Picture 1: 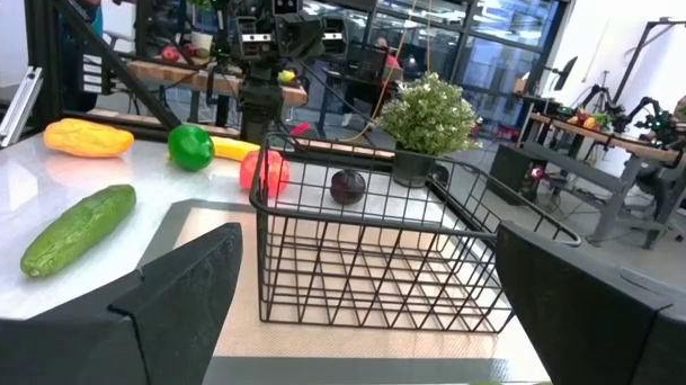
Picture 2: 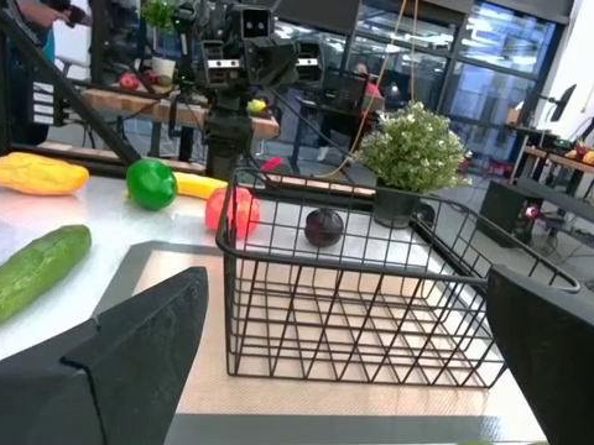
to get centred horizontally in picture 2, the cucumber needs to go right.
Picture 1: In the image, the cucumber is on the left.
